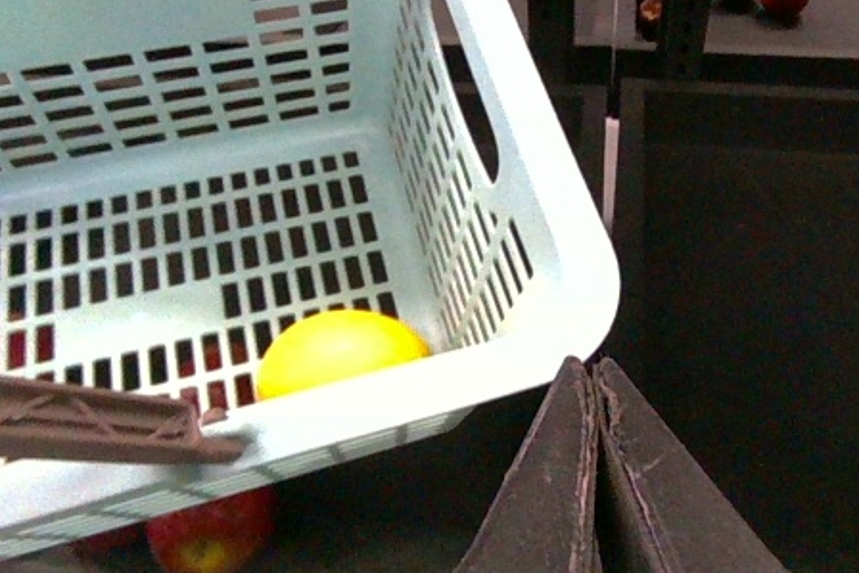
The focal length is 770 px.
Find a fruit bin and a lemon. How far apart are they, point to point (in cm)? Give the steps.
Fruit bin: pixel (183, 152), depth ≈ 46.2 cm
Lemon: pixel (326, 347), depth ≈ 34.9 cm
Difference across the image ≈ 15.3 cm
Depth difference = 46.2 - 34.9 = 11.3 cm
Distance = √(difference across the image² + depth difference²) = √(15.3² + 11.3²) = 19.0 cm
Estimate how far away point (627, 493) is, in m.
0.075
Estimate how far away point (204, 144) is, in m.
0.464
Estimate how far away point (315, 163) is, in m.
0.474
